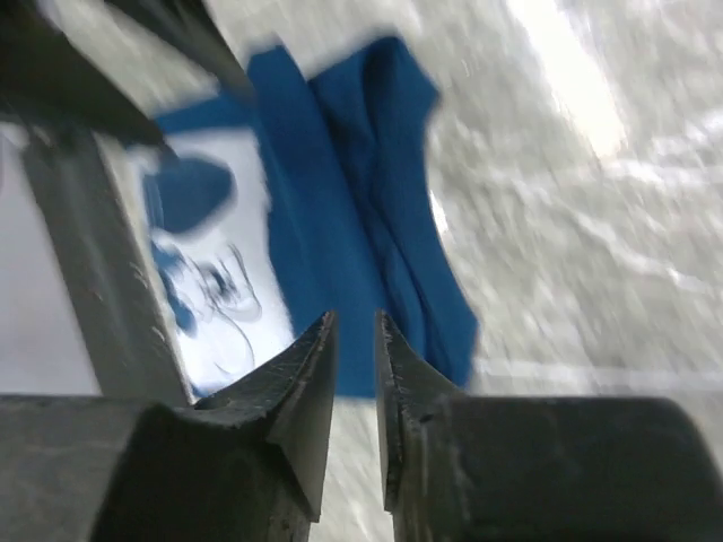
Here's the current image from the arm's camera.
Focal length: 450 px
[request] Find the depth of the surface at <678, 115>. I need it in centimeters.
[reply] 20.6
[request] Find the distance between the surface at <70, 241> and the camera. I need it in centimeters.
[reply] 43.2
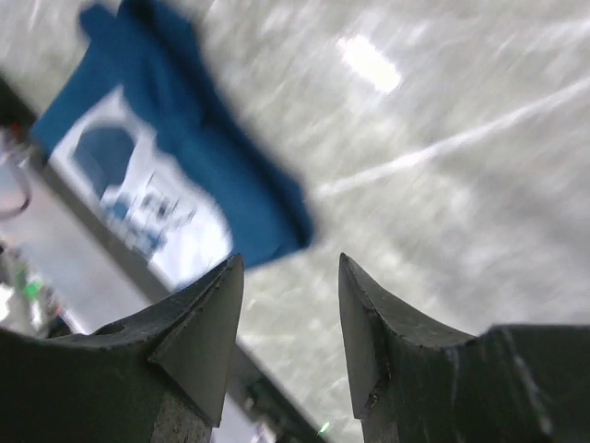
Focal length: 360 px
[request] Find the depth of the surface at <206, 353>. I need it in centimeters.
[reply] 9.5
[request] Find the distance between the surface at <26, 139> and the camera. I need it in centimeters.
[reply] 50.1
